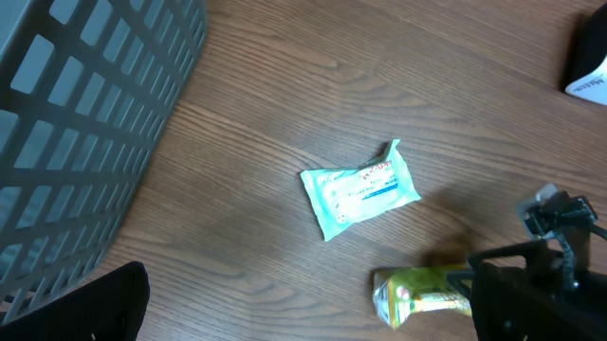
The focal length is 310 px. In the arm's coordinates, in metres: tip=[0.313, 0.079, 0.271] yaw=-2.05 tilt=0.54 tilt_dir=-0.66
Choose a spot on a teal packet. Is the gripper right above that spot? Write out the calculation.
Teal packet: at (353, 194)
Where the gripper would land: (279, 217)
Gap right in the picture ≈ 0.081 m
Gap up in the picture ≈ 0.028 m
Picture right, in the arm's axes = (cos(yaw), sin(yaw)) = (cos(-2.05), sin(-2.05)) = (-0.461, -0.887)
Picture up, in the arm's axes = (-sin(yaw), cos(yaw)) = (0.887, -0.461)
Move = gap right × picture right + gap up × picture up = 0.081 × (-0.461, -0.887) + 0.028 × (0.887, -0.461) = (-0.013, -0.085) m
New position = tip + move = (0.313, 0.079) + (-0.013, -0.085) = (0.300, -0.006) m
Length of the move = √((-0.013)² + (-0.085)²) = 0.086 m
Lined up (within 0.02 m)? 0.086 ≥ 0.02, so no
